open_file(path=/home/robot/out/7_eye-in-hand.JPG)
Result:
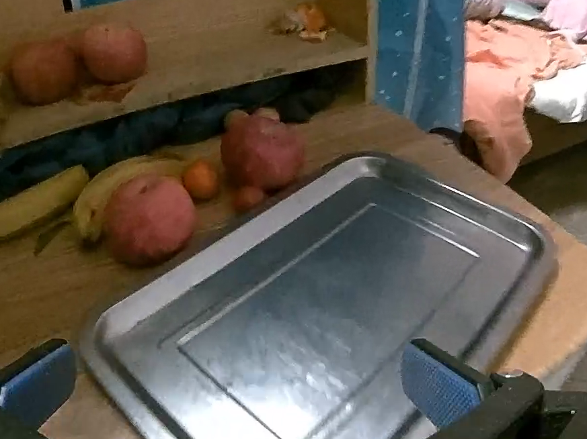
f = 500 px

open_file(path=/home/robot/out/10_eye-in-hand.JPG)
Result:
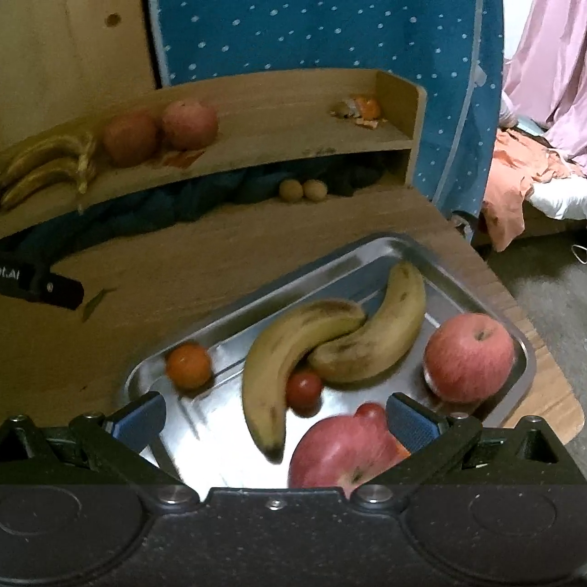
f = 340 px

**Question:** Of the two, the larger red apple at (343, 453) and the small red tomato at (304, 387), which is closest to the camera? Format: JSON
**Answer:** {"estimate": "larger red apple"}

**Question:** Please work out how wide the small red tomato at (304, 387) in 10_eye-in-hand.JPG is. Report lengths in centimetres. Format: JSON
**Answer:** {"estimate_cm": 2.4}

